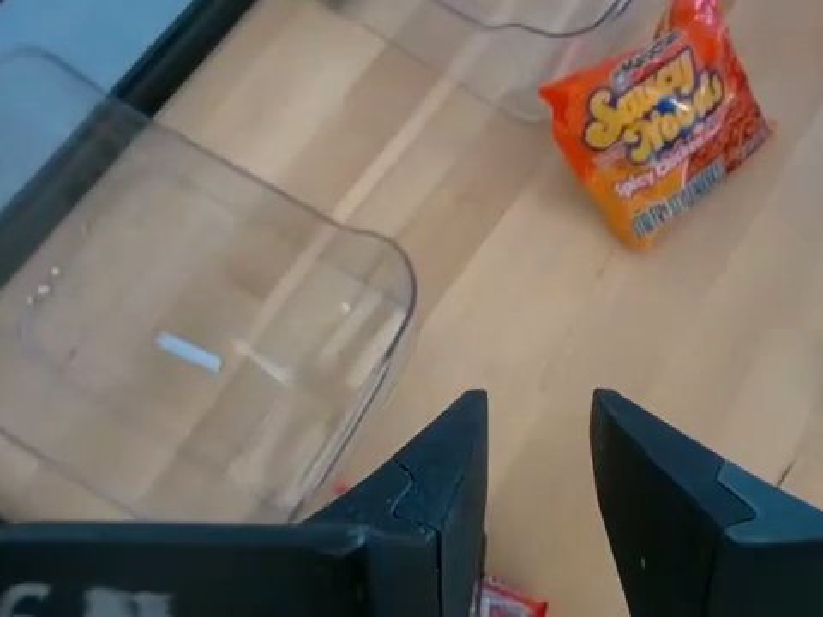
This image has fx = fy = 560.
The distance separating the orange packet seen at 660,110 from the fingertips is 26.9cm.
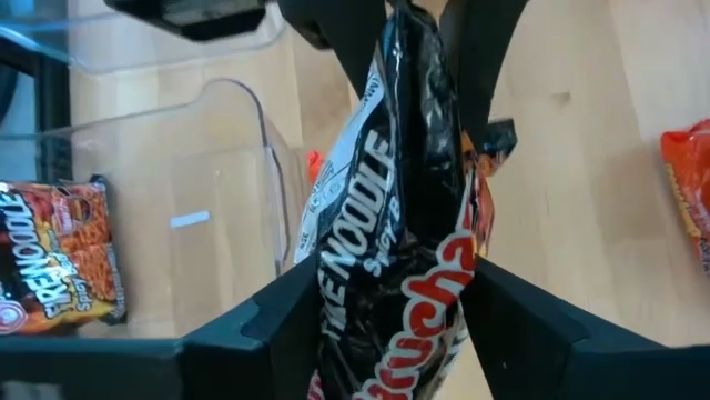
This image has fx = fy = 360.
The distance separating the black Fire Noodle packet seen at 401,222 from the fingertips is 3.2cm.
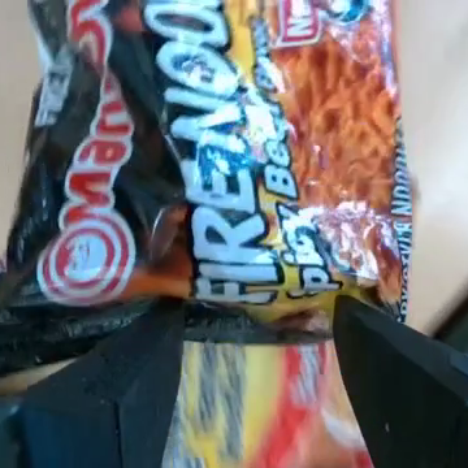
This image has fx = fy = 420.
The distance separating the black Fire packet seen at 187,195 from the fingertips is 3.8cm.
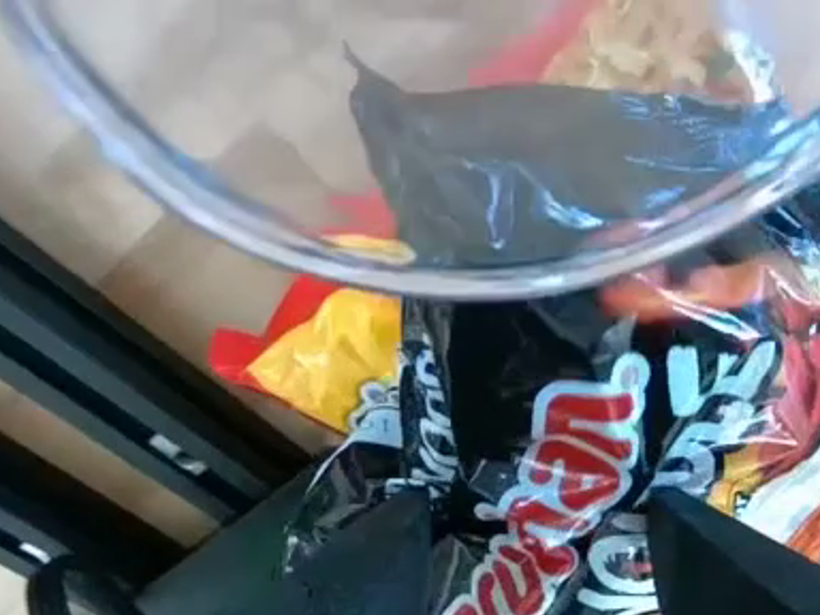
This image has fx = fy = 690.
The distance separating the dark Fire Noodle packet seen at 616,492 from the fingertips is 1.4cm.
